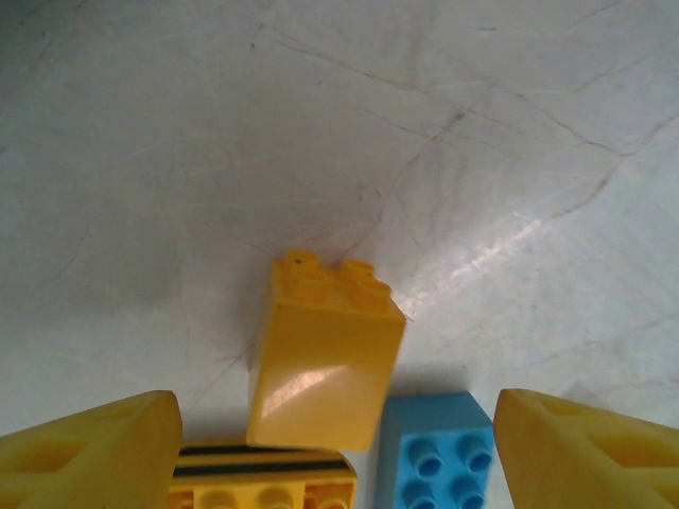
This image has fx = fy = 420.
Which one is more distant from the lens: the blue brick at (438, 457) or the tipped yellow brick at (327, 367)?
The blue brick.
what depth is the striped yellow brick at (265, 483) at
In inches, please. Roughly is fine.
5 in.
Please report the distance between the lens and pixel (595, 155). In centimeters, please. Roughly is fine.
13 cm.
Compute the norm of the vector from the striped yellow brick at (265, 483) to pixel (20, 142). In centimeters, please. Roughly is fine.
11 cm.
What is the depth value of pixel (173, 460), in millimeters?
90 mm.
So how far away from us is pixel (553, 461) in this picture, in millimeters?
70 mm.
